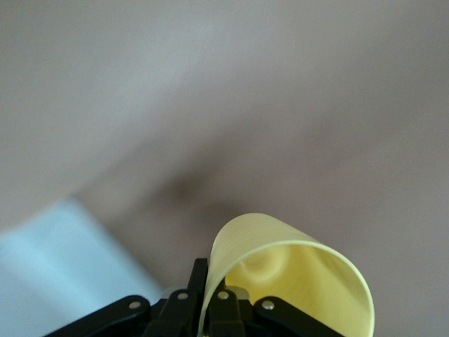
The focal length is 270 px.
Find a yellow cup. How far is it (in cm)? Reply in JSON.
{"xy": [318, 275], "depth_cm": 18.7}
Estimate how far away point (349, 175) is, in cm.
29.4
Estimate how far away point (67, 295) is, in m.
0.28
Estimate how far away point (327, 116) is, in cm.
27.6
